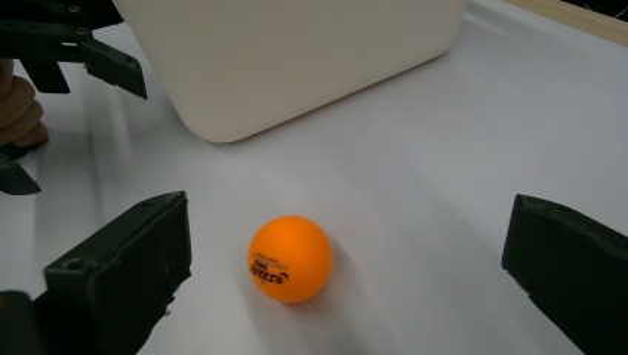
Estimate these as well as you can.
A gripper closing on the orange ball @ <291, 255> needs an opening of about 3.8 cm.
The camera sees the orange ball @ <291, 255> at a depth of 13.7 cm.
